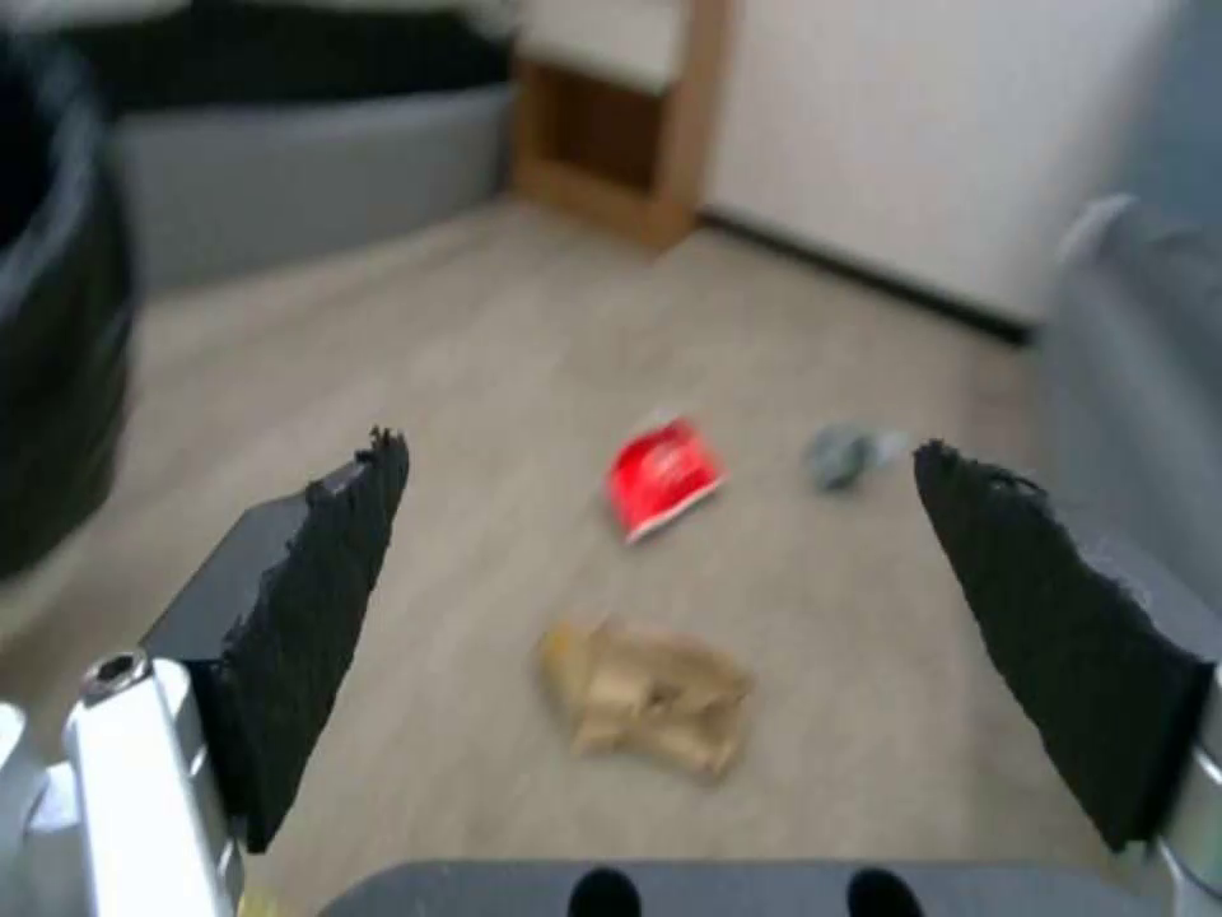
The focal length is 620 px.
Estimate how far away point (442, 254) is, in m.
1.322
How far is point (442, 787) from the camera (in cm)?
49.5
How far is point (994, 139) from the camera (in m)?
1.340
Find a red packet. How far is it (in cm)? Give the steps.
Pixel: (662, 475)
Endpoints: (609, 504), (706, 447)
Span in the image = √((706 − 609)² + (504 − 447)²) = 113 px
Real span ≈ 15.0 cm
Distance = focal length × real span / span in the image = 620 × 15.0 / 113 = 82.3 cm
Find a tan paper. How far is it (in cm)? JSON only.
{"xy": [651, 693], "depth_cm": 54.7}
